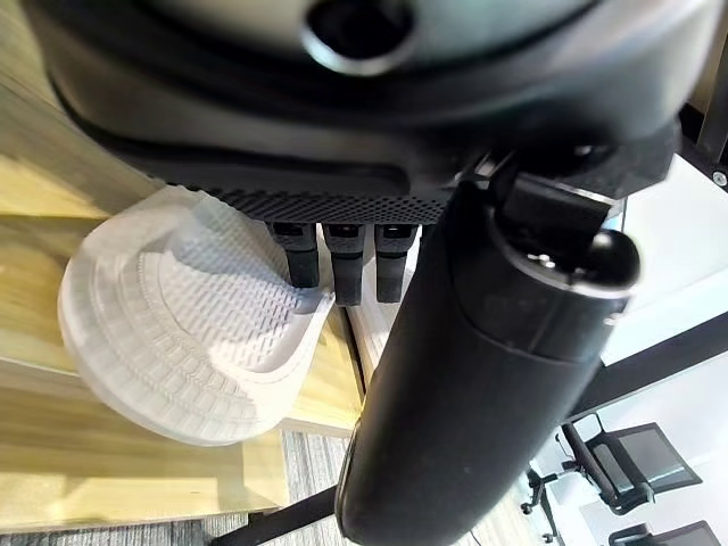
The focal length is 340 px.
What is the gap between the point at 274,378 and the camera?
13.4cm

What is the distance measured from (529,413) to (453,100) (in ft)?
0.15

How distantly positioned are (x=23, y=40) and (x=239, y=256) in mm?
127

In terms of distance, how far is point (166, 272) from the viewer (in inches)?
4.76

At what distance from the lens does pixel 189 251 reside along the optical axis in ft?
0.43

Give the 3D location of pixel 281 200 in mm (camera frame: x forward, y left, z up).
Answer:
(77, 22, 19)

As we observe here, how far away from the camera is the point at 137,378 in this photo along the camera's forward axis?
9.9 centimetres

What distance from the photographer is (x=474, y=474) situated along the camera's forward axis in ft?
0.21

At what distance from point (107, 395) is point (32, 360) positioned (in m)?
0.03

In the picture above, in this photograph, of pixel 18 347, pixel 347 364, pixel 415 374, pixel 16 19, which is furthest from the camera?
pixel 347 364

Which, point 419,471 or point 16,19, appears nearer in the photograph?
point 419,471

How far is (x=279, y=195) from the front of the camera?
0.07 meters

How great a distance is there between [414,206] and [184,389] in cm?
8.9

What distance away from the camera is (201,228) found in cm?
14.0

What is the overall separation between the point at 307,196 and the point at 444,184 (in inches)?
1.26

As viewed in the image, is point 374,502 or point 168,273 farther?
point 168,273

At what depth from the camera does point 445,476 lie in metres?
0.06

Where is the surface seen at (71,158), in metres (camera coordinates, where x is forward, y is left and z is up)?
(0.135, 0.122, 0.050)

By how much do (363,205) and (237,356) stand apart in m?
0.08

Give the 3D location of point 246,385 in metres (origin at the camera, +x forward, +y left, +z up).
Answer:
(0.119, 0.046, -0.034)

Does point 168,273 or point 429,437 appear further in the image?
point 168,273

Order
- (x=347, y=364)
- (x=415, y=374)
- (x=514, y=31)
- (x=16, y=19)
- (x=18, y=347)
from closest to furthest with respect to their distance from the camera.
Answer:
(x=514, y=31), (x=415, y=374), (x=18, y=347), (x=16, y=19), (x=347, y=364)

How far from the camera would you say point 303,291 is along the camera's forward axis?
169 millimetres
